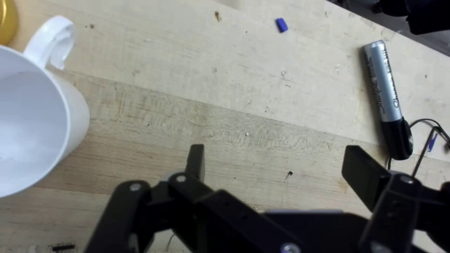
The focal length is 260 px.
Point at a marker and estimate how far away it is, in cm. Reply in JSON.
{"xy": [385, 84], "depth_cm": 28.6}
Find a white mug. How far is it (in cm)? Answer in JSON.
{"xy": [32, 119], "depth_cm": 18.8}
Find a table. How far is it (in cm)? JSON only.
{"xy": [169, 87], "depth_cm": 22.5}
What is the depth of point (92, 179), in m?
0.21
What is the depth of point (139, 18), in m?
0.21
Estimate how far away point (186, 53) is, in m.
0.23
